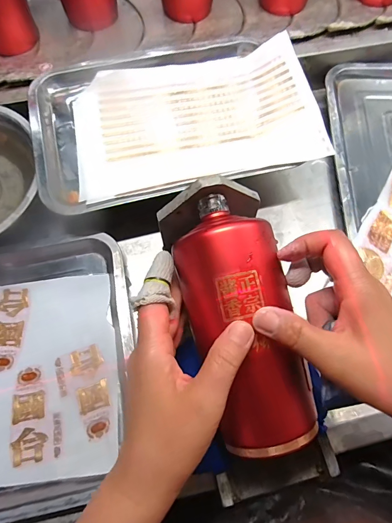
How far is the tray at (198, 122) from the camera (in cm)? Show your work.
Edges: (33, 152), (311, 90)
Actual size ≈ 33.4 cm
Size in pixels = √((311 − 33)² + (152 − 90)²) = 285 px
Focal length ≈ 330 px
Depth = focal length × actual size / size in pixels = 330 × 33.4 / 285 = 38.7 cm
